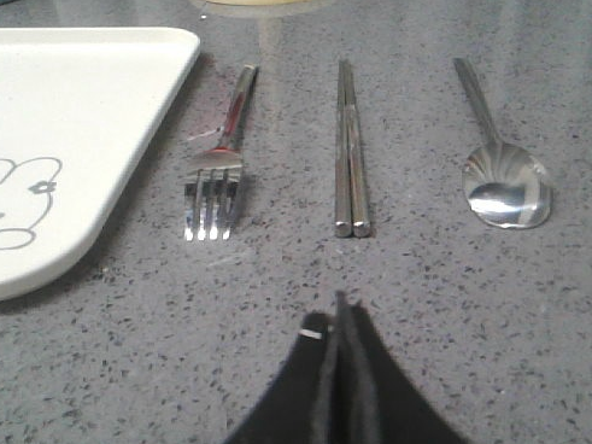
Question: lateral delta fingertips to the thin shiny metal handle at (467, 74)
No need to be exact.
Answer: 8cm right.

Question: Would the tool's pointing direction hit within 4.2cm of the fork at (215, 174)? Return a boolean.
Answer: False

Question: On which side, left or right, of the fingers is the spoon at (506, 183)?
Answer: Right.

Question: how far forward along the tool axis is the spoon at (506, 183) relative to the finger tips
No need to be exact.
Answer: 15cm.

Question: Would the jaws have to travel up or down in the wrist-cam image to be aimed directly at the thin shiny metal handle at (467, 74)?
Answer: Up.

